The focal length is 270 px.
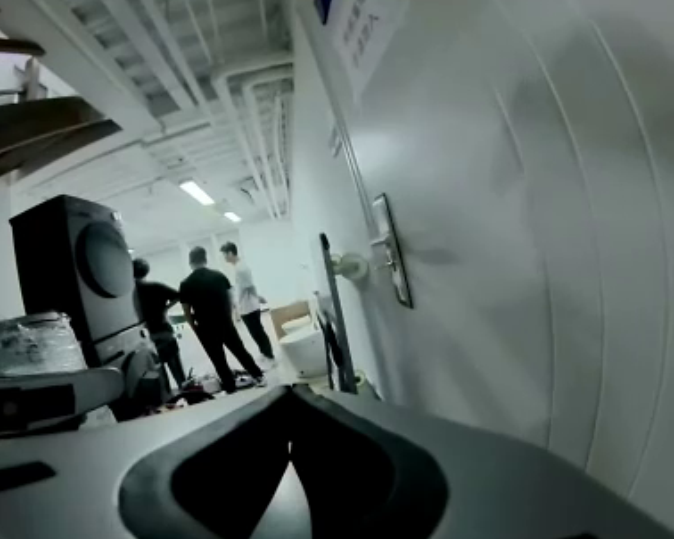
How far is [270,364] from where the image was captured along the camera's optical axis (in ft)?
10.269

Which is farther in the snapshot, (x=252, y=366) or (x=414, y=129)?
(x=252, y=366)

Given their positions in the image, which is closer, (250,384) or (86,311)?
(86,311)

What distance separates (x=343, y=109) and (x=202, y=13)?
1193 mm

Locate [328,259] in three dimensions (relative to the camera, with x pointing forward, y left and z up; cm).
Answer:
(107.8, 3.1, 3.9)

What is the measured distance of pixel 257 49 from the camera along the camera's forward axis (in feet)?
4.266

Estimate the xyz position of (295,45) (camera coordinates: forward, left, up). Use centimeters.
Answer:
(119.8, 19.2, 123.3)

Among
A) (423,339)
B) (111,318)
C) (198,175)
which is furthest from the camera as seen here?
(198,175)

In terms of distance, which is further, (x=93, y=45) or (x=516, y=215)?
(x=93, y=45)

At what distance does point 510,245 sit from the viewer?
0.364 m

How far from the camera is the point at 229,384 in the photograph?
2.673 m

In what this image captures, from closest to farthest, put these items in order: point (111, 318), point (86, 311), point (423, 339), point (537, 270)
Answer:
1. point (537, 270)
2. point (423, 339)
3. point (86, 311)
4. point (111, 318)

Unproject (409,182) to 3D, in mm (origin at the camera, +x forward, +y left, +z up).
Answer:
(584, -165, 191)

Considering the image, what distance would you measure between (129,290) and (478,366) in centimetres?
182.8

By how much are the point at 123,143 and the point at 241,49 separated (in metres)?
1.252

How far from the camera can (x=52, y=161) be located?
1.323 m

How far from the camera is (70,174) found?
1.659m

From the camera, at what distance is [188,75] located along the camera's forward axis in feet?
3.892

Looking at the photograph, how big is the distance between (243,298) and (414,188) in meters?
2.949

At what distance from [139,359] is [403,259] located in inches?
64.24

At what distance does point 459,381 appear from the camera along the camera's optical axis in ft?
1.940

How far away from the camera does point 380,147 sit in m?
0.653

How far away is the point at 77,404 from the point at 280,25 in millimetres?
1919
